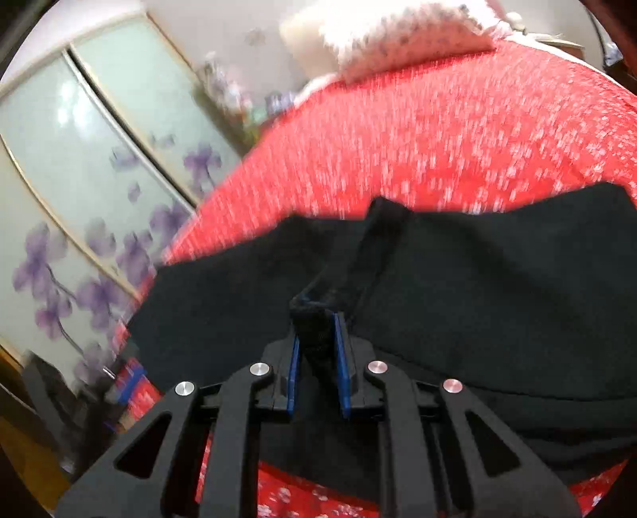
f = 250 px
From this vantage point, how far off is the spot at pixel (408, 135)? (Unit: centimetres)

I'd say 34.6 centimetres.

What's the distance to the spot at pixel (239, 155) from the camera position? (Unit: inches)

I'd estimate 80.2 inches.

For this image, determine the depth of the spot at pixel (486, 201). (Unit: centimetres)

About 19.0 centimetres.

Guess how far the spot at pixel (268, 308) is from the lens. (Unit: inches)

Approximately 8.7 inches.

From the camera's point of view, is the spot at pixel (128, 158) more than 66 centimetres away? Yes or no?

Yes.

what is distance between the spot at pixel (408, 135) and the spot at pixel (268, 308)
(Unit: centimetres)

Somewhere around 33.7 centimetres.

